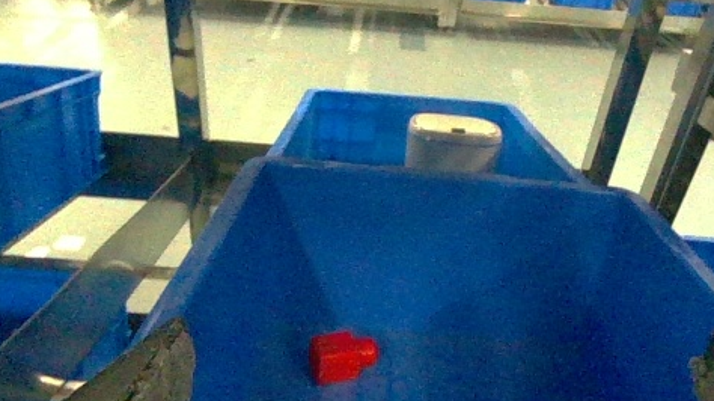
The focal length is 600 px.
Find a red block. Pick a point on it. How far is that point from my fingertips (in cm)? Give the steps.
Where the fingertips would meet: pixel (447, 341), depth ≈ 10.1 cm
Red block: pixel (339, 353), depth ≈ 52.0 cm
Forward = object depth − fingertip depth = 52.0 − 10.1 = 41.9 cm
Right of the fingertips ≈ -5.5 cm
Down from the fingertips ≈ 10.5 cm
Distance = √(forward² + right² + down²) = √(41.9² + (-5.5)² + 10.5²) = 43.5 cm
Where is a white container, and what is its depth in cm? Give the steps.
Position in the image: (446, 142)
Edges: (407, 139), (500, 147)
Size in pixels = √((500 − 407)² + (147 − 139)²) = 93 px
Real size ≈ 13.1 cm
Depth = focal length × real size / size in pixels = 600 × 13.1 / 93 = 84.5 cm
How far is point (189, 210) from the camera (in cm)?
95.5
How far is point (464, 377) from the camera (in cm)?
55.0
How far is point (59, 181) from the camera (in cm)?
84.4
